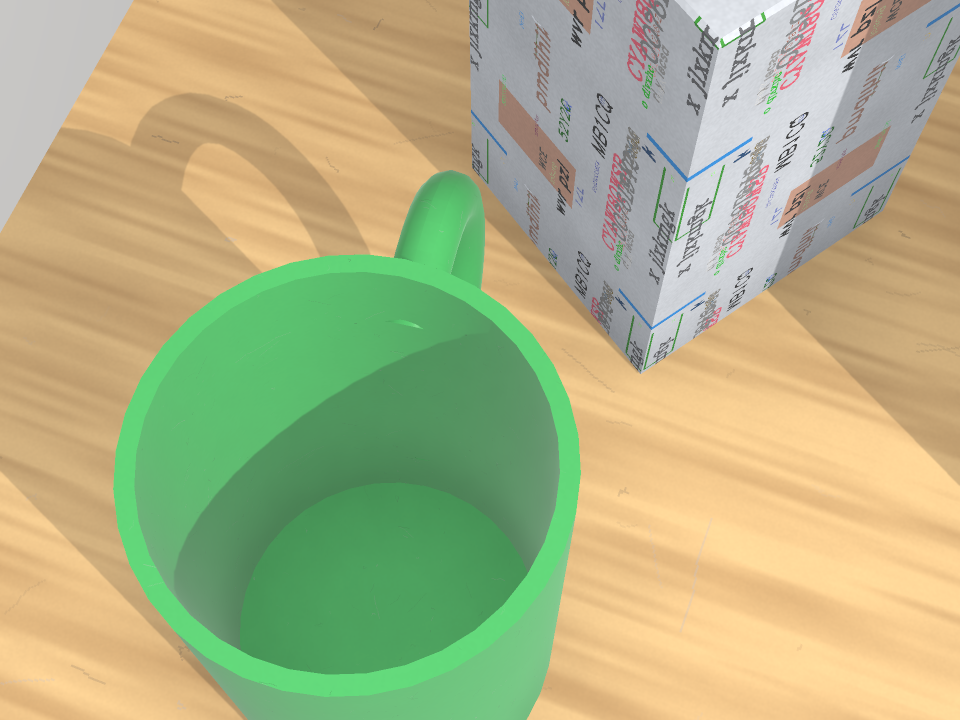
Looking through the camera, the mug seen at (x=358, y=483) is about 32 centimetres away.
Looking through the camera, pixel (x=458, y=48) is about 37 centimetres away.
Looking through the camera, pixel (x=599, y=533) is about 32 centimetres away.
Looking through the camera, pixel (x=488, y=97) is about 32 centimetres away.
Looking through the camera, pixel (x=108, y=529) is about 32 centimetres away.
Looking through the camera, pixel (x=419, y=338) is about 25 centimetres away.
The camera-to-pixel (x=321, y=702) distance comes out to 21 centimetres.
